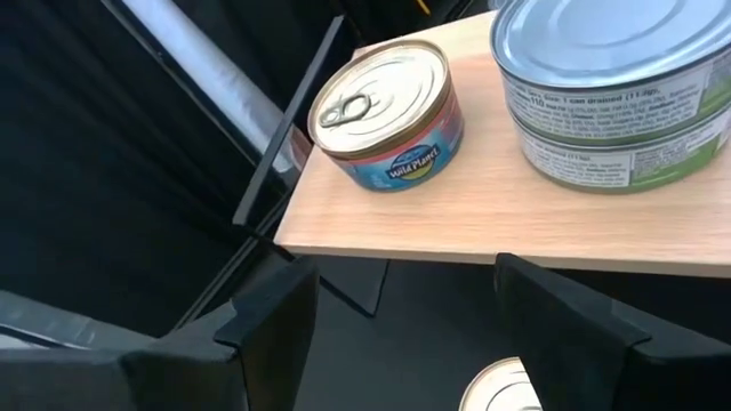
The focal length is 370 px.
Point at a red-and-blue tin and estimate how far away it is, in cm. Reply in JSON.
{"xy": [383, 114], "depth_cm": 19.4}
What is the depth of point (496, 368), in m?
0.26
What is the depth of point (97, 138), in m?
0.97
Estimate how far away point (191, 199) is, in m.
1.20
